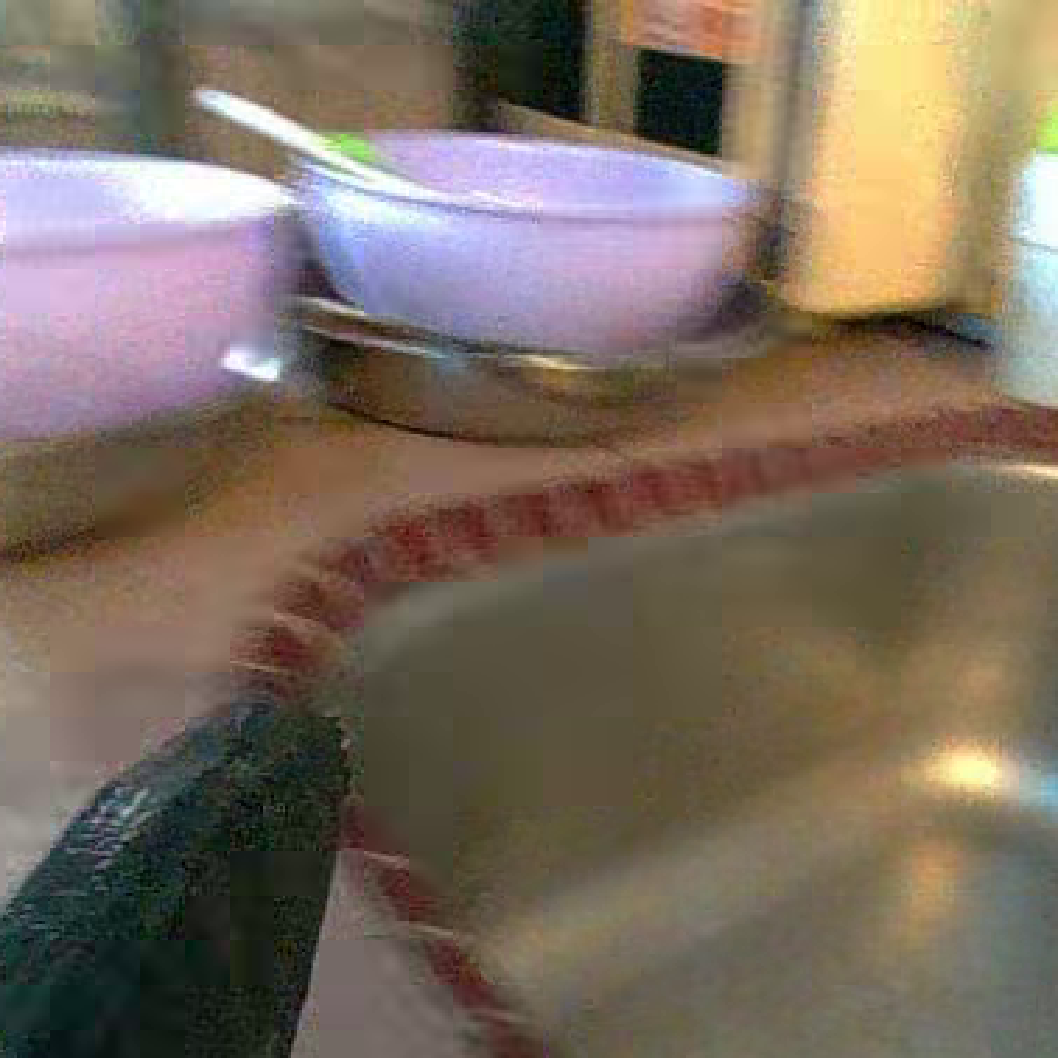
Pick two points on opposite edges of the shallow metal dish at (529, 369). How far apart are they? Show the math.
Actual size ≈ 12.1 cm
Opposite edges: (314, 369), (726, 369)
Apparent size = 726 - 314 = 412 px
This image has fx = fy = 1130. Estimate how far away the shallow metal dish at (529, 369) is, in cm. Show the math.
Distance = focal length × actual size / apparent size = 1130 × 12.1 / 412 = 33.2 cm
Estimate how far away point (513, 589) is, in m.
0.299
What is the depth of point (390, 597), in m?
0.270
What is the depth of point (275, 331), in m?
0.282
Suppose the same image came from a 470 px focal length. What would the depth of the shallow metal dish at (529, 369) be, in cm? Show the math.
Distance = focal length × actual size / apparent size = 470 × 12.1 / 412 = 13.8 cm
